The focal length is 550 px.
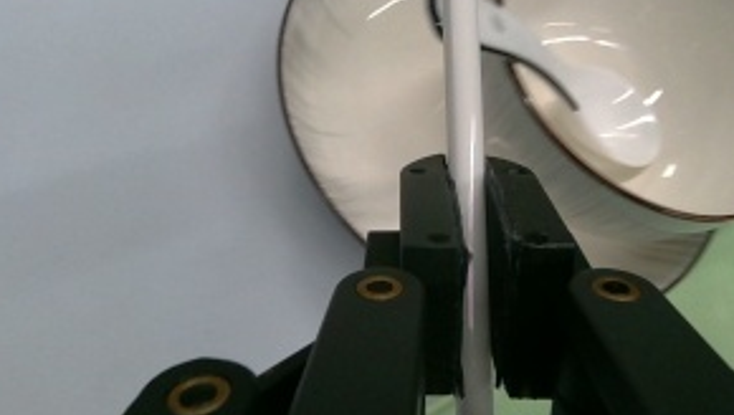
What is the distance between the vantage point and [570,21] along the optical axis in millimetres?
205

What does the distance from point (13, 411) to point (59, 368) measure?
0.050ft

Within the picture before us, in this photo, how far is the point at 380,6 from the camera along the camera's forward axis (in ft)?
0.748

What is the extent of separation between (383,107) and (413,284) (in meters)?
0.154

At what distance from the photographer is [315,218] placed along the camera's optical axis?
20.4cm

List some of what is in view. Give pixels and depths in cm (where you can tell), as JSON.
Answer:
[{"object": "white bowl", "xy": [682, 54], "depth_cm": 20.1}, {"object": "white spoon", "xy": [578, 102]}, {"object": "dark-rimmed plate", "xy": [365, 82], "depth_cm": 22.0}, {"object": "white chopstick", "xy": [459, 44], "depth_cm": 10.4}]

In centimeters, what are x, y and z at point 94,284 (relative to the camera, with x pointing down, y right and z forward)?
(2.5, -8.7, 18.3)

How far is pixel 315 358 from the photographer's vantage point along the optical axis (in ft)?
0.201

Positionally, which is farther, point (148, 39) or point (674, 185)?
point (148, 39)

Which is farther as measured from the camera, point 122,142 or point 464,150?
point 122,142

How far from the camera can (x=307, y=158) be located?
0.179m

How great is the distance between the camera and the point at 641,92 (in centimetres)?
21.1

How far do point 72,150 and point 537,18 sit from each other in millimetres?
173

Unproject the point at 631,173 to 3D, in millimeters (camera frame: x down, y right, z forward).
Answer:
(-13, 102, 205)

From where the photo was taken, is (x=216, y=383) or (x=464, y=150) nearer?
(x=216, y=383)

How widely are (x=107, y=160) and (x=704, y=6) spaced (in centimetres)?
22.4

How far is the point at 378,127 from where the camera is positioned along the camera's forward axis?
0.214 meters

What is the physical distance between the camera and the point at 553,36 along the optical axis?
0.670 feet
